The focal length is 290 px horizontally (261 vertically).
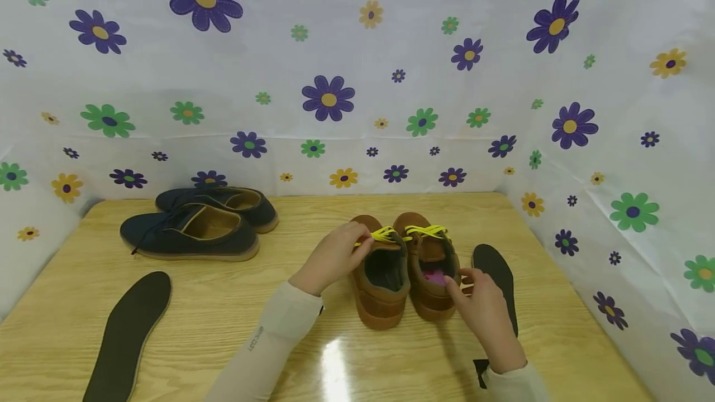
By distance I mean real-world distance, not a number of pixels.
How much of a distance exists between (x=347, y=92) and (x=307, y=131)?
0.122m

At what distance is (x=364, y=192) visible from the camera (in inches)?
29.07

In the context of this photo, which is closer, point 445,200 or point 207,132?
point 207,132

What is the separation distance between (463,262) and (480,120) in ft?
1.147

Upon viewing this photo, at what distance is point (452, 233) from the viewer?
0.677 meters

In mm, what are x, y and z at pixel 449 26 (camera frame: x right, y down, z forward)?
(138, -335, 494)

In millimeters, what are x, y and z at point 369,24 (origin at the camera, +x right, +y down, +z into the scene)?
(0, -319, 464)

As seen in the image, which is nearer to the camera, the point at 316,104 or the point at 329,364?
the point at 329,364

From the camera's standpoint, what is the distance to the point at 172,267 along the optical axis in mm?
533

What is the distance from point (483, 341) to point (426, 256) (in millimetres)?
189

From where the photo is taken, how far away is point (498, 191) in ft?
2.630

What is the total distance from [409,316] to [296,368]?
0.206m

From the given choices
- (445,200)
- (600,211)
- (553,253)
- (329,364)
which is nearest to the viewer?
(329,364)

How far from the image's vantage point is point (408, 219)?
61.6 cm

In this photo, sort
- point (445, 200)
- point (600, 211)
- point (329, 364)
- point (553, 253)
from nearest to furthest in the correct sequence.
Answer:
point (329, 364) → point (600, 211) → point (553, 253) → point (445, 200)

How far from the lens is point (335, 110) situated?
1.827ft

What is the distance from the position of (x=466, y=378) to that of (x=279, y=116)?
0.599 metres

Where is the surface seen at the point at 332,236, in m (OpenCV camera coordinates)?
(-0.053, 0.057, 0.407)

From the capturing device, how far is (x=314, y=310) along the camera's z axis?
0.362 metres

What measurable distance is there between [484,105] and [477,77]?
77mm

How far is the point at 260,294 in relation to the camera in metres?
0.514

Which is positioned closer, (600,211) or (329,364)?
(329,364)

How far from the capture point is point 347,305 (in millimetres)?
518
